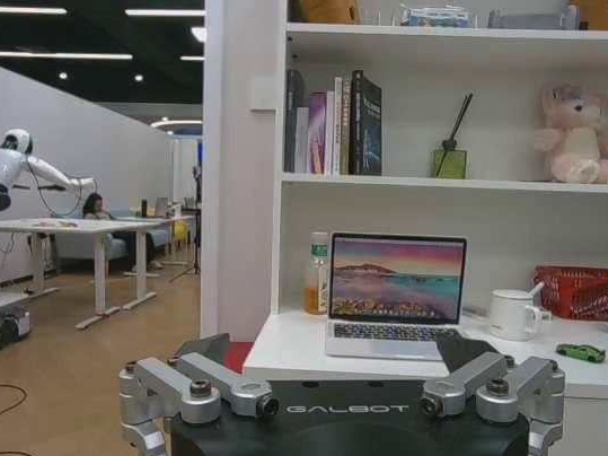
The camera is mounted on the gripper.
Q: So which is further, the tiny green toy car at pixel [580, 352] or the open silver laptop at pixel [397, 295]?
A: The open silver laptop
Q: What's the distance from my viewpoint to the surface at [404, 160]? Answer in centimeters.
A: Approx. 125.3 centimeters
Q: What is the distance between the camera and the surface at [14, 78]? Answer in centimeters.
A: Approx. 369.0 centimeters
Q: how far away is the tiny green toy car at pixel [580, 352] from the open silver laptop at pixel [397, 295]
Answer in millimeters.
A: Approx. 363 millimeters
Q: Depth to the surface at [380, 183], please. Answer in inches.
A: Approx. 40.5 inches
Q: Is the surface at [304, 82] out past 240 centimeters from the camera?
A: No
